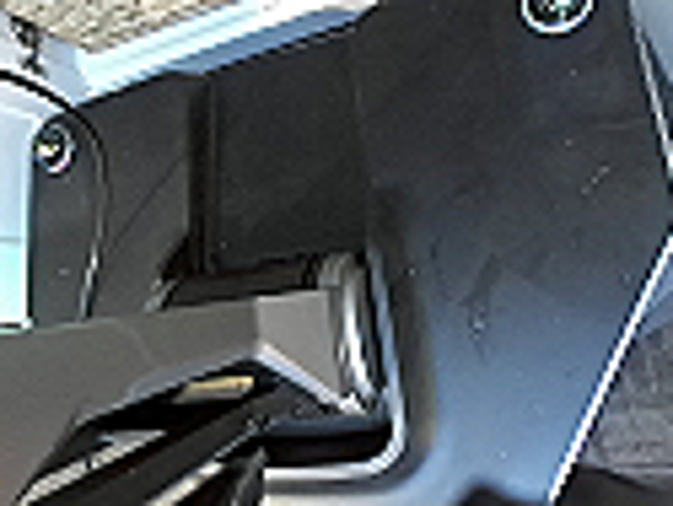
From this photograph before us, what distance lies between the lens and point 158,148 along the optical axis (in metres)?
0.500

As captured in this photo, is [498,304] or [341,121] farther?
[341,121]

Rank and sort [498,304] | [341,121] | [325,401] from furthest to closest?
1. [341,121]
2. [498,304]
3. [325,401]

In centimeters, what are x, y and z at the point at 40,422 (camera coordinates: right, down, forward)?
(-8.3, 4.7, 12.9)

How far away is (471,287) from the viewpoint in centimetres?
37.8

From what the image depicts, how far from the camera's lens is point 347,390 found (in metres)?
0.315

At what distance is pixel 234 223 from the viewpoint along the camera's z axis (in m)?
0.488

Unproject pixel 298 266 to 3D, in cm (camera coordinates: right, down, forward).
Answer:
(-2.8, 1.0, 35.4)

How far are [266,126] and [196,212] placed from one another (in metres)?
0.119

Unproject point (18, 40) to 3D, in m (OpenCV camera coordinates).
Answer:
(-0.460, -0.308, 0.673)

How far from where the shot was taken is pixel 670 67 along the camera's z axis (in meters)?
0.517

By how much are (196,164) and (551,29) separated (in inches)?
13.88

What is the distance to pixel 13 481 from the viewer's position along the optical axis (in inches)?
4.68

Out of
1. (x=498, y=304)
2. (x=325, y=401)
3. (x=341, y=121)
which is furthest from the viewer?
(x=341, y=121)

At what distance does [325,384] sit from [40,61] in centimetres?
70.1

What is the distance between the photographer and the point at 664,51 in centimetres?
51.5

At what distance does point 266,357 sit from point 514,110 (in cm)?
28.8

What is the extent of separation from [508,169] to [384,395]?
0.693 feet

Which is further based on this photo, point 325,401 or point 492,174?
point 492,174

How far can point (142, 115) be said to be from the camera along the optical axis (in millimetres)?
515

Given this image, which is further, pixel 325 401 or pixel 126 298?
pixel 126 298

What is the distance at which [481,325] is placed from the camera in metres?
0.371

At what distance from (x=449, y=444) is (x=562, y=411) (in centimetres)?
8.7
